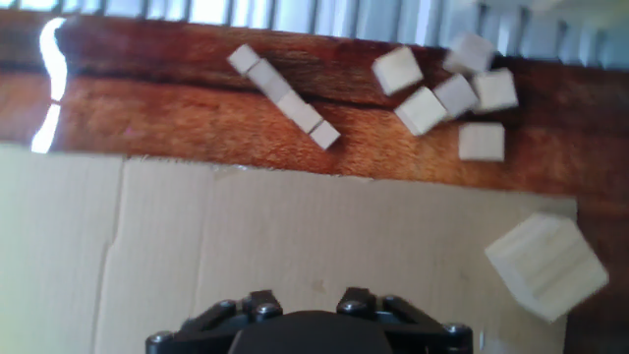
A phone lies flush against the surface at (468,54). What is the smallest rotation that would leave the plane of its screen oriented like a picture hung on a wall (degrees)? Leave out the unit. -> 88
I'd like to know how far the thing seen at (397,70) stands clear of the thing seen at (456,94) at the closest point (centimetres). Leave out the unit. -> 1.6
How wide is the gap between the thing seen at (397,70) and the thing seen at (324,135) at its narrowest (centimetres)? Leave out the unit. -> 5.7
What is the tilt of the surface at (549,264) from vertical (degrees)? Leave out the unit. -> 82
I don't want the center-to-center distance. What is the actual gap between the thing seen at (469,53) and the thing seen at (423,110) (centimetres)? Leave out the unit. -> 2.9
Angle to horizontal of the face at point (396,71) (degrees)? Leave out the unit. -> 8
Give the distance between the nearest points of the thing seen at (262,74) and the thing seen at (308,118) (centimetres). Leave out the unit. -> 1.8
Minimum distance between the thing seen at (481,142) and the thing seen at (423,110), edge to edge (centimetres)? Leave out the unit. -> 2.1
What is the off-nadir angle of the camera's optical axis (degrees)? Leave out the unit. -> 1
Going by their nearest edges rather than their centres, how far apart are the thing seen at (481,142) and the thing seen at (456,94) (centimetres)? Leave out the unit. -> 1.1
